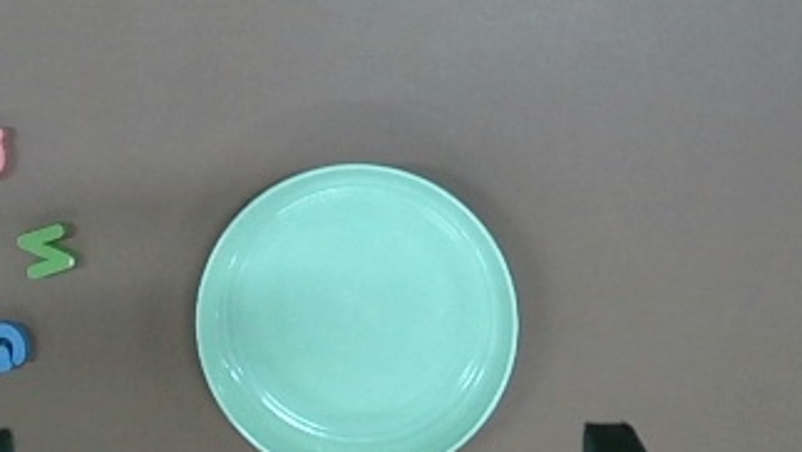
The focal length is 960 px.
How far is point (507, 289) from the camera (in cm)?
58.7
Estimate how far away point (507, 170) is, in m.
0.610
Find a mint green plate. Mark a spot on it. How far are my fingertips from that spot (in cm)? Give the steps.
Where the fingertips would meet: at (299, 443), depth ~ 16.4 cm
Mint green plate: at (353, 299), depth ~ 61.2 cm
Ahead = object depth - fingertip depth = 61.2 - 16.4 = 44.8 cm
Right of the fingertips ~ 0.5 cm
Down from the fingertips ~ 7.1 cm
Distance = sqrt(ahead**2 + right**2 + down**2) = sqrt(44.8**2 + 0.5**2 + 7.1**2) = 45.4 cm
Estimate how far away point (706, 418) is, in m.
0.609
